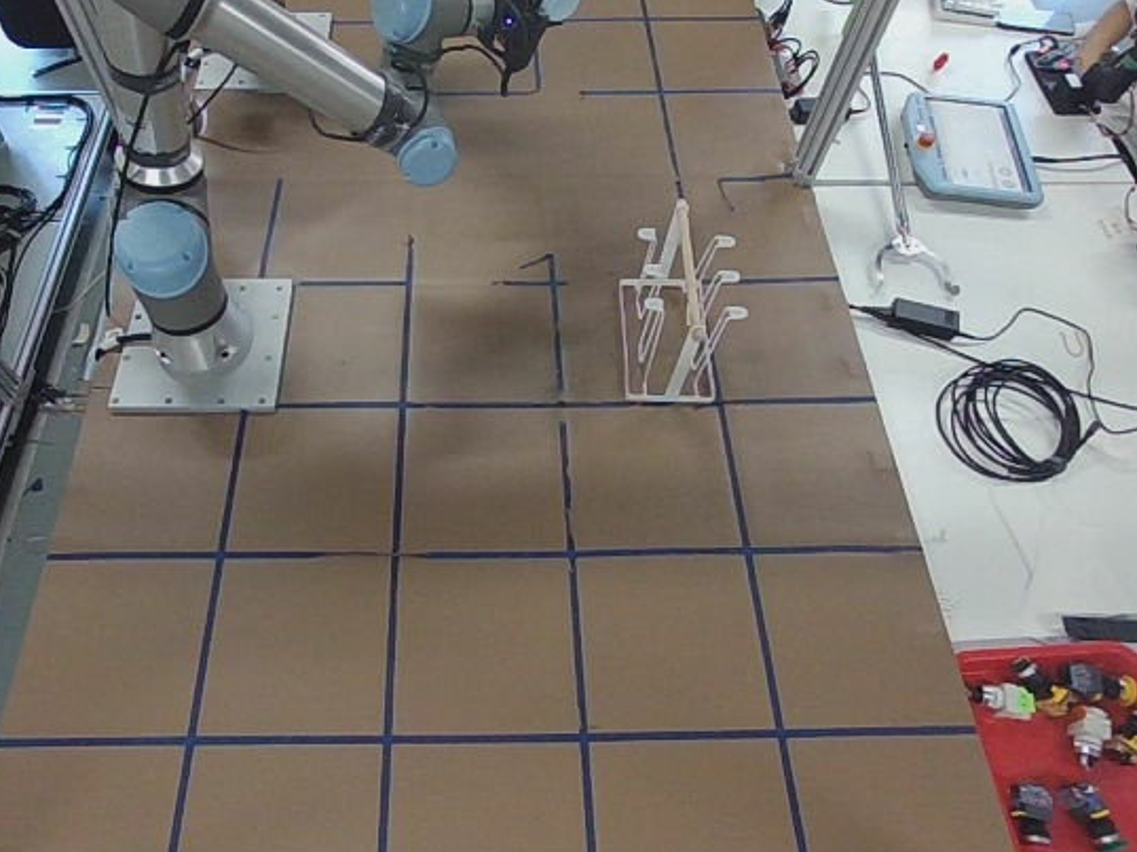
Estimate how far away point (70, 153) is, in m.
2.410
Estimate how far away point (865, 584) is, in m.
1.031
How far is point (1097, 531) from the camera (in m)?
1.141
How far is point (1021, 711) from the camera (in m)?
1.000
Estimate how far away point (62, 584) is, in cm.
104.2
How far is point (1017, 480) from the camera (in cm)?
118.8
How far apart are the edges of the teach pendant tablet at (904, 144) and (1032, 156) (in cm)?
23.7
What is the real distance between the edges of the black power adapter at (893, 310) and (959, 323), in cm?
11.1
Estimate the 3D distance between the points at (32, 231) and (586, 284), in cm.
178.8
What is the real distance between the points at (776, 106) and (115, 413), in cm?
132.2
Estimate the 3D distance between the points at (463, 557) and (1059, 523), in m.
0.880
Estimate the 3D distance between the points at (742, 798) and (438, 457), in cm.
58.3
